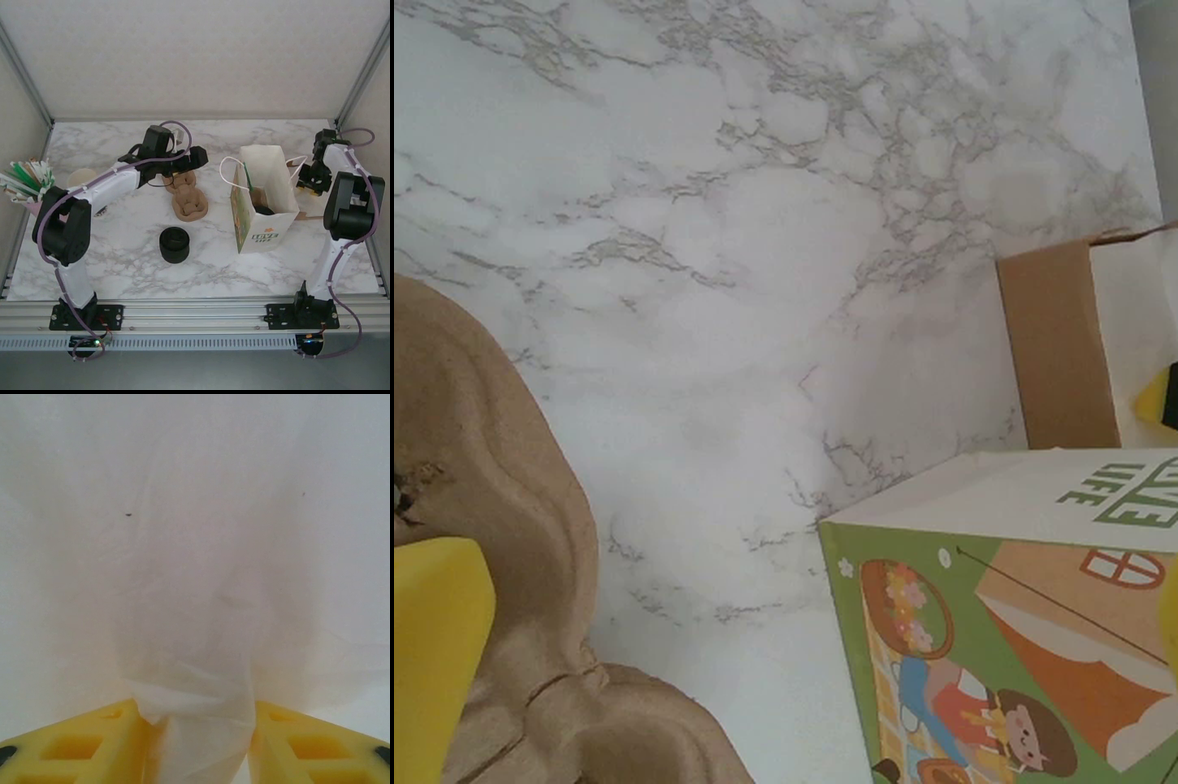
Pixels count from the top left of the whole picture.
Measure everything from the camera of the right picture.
how far left or right do the fingers have to go to be in line with the brown cardboard cup carrier at pixel <412, 426>
1) 0.094 metres to the right
2) 0.094 metres to the left

2) 0.094 metres to the left

if the hand moves 0.08 metres straight ahead, does it still fall short of the brown cardboard cup carrier at pixel <412, 426>
1) No
2) Yes

1) No

